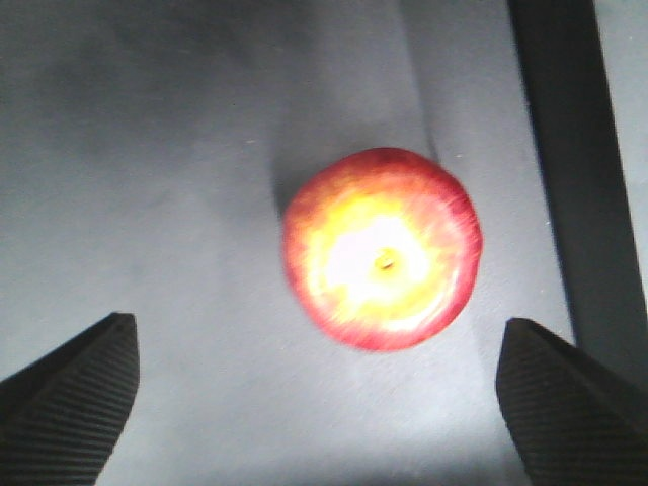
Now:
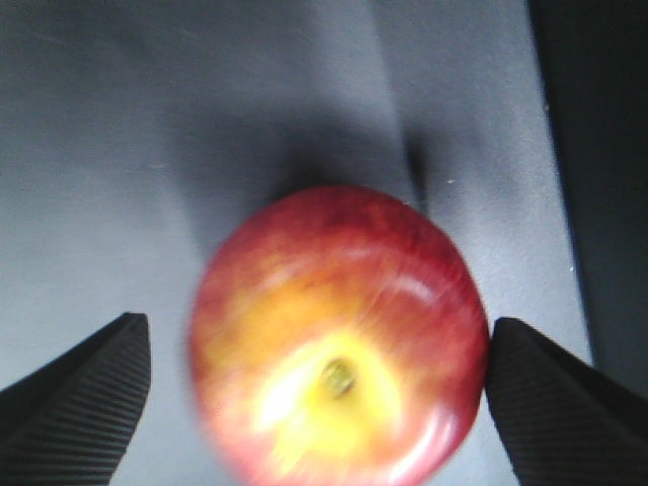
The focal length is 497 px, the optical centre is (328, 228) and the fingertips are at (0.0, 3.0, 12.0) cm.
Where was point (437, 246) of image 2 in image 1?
[445, 179]
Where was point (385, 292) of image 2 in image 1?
[415, 199]
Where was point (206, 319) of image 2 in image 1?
[299, 219]
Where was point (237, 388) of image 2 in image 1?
[318, 257]
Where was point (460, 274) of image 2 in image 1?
[462, 194]
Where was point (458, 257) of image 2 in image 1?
[461, 187]
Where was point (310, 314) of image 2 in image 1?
[370, 210]
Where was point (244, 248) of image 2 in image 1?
[326, 178]
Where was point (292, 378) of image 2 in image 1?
[353, 251]
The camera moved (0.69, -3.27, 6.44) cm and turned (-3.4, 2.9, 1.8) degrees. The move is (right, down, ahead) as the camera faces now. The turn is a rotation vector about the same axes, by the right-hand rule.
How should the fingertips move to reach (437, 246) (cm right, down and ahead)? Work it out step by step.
In image 1: (445, 179)
Lens distortion: small
Without the rotation = (445, 179) rotated by (3.4, -2.9, -1.8) degrees = (417, 146)
Parallax in y = 146 - 246 = -100 px
Pixels from centre = 146 - 228 = -82 px
Depth = (focal length * move down - pixels from centre * move ahead) / parallax = (497 * (-3.27) - (-82) * 6.44) / (-100) = (-1625.19 - (-528.08)) / (-100) = -1097.11 / (-100) = 11.0 cm
Right of the camera = (x - centre x) * depth / focal length = (437 - 328) * 11.0 / 497 = 2.4 cm
Down from the camera = (y - centre y) * depth / focal length = (246 - 228) * 11.0 / 497 = 0.4 cm
Offset = (right, down, depth) - fingertips = (2.4, 0.4, 11.0) - (0.0, 3.0, 12.0) = (2.4, -2.6, -1.0) cm
Would closing now pinch that exact spot? no
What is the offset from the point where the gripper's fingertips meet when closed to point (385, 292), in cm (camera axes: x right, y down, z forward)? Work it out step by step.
In image 1: (415, 199)
Lens distortion: small
Without the rotation = (415, 199) rotated by (3.4, -2.9, -1.8) degrees = (388, 167)
Parallax in y = 167 - 292 = -125 px
Pixels from centre = 167 - 228 = -61 px
Depth = (focal length * move down - pixels from centre * move ahead) / parallax = (497 * (-3.27) - (-61) * 6.44) / (-125) = (-1625.19 - (-392.84)) / (-125) = -1232.35 / (-125) = 9.9 cm
Right of the camera = (x - centre x) * depth / focal length = (385 - 328) * 9.9 / 497 = 1.1 cm
Down from the camera = (y - centre y) * depth / focal length = (292 - 228) * 9.9 / 497 = 1.3 cm
Offset = (right, down, depth) - fingertips = (1.1, 1.3, 9.9) - (0.0, 3.0, 12.0) = (1.1, -1.7, -2.1) cm
Would closing now pinch that exact spot? no
